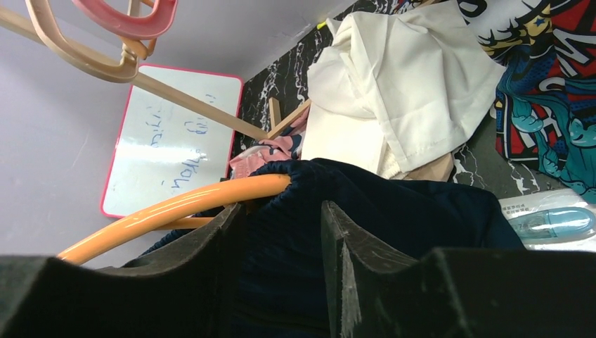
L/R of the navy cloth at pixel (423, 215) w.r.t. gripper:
Right.
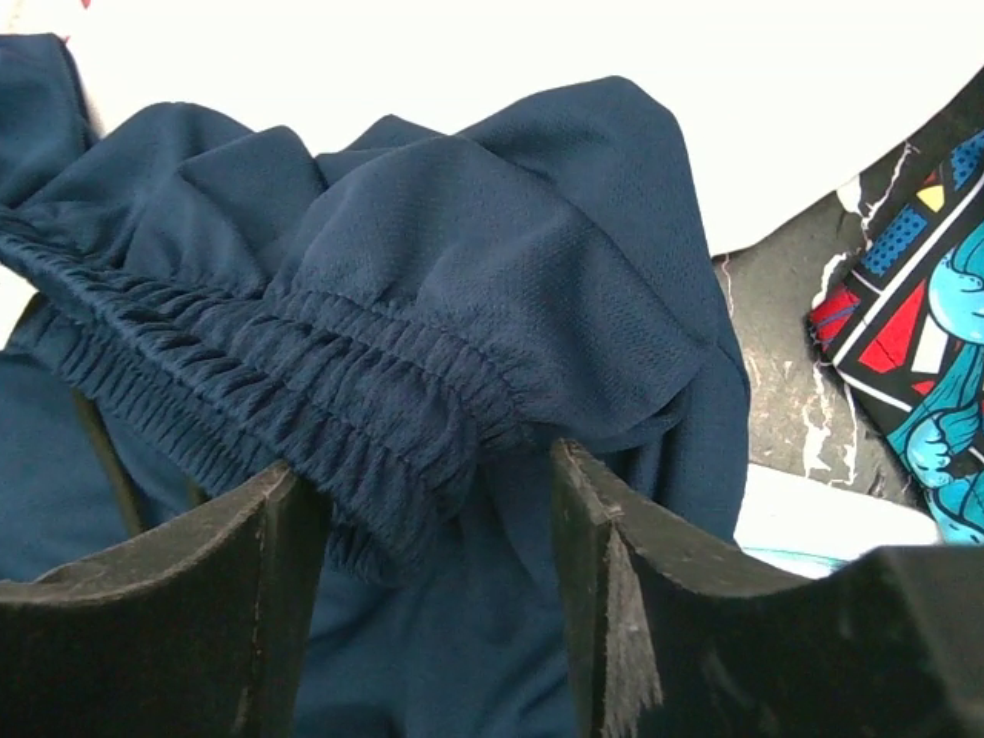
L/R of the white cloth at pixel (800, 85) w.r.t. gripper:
Right.
